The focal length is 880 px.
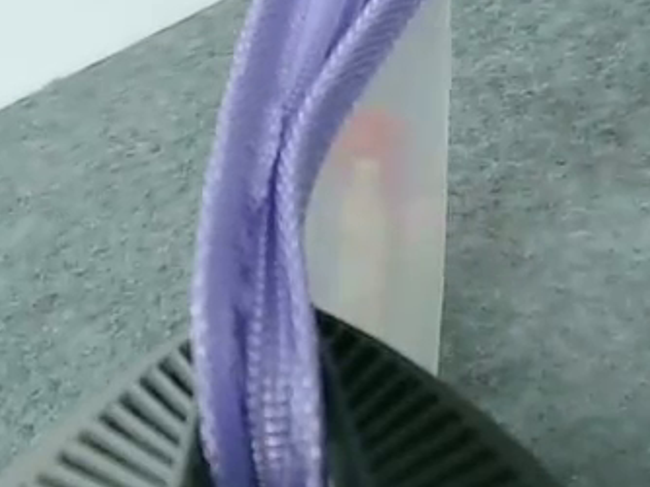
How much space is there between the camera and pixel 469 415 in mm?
103

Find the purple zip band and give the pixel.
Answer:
(288, 164)

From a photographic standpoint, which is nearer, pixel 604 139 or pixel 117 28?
pixel 604 139

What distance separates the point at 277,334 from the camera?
0.113 m

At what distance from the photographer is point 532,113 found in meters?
0.409

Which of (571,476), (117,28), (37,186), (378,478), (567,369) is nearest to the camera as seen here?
(378,478)

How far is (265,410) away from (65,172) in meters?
0.384

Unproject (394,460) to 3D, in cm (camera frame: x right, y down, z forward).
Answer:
(0.8, 2.3, 9.7)

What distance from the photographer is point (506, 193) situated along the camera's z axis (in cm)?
38.0

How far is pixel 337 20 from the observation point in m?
0.129

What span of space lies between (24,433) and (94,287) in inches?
2.86

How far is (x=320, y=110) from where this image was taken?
0.120m

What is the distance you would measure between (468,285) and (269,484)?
254 millimetres

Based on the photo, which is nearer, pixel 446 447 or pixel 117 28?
pixel 446 447

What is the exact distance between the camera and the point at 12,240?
438 millimetres

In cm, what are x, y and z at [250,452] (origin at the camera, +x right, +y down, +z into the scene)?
(-0.9, 2.5, 10.8)

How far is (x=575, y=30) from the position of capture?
44.0cm

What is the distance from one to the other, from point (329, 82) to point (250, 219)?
0.92 inches
